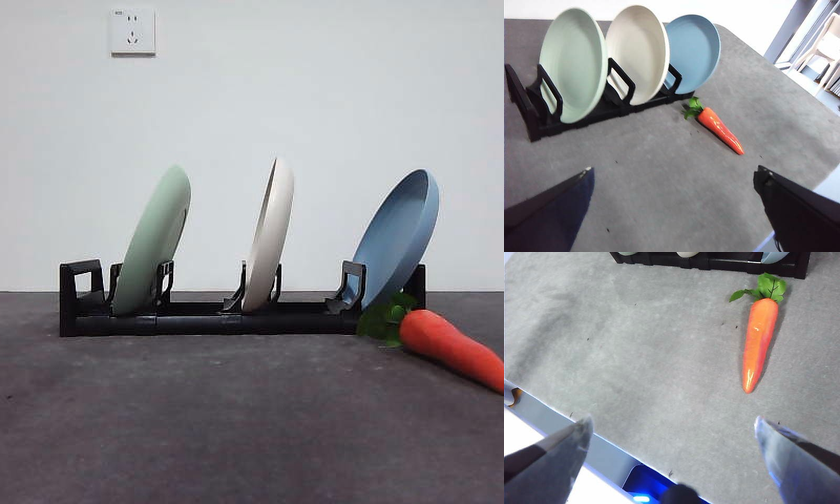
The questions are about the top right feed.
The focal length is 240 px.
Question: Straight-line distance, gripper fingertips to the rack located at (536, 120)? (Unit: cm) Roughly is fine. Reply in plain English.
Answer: About 35 cm straight-line.

